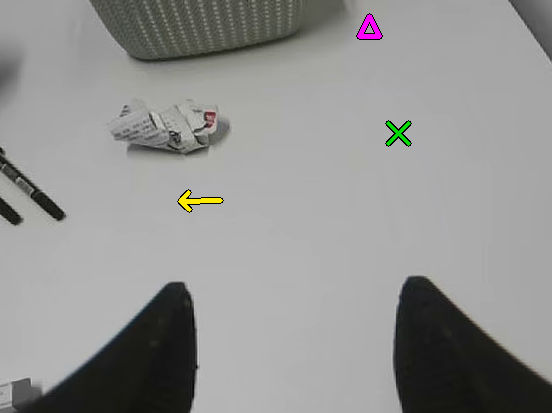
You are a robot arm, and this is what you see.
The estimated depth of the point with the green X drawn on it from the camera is 433 mm.
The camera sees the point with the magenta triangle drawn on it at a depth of 514 mm.
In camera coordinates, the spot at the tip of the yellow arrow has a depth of 419 mm.
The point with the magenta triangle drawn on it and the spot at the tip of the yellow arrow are 237 mm apart.
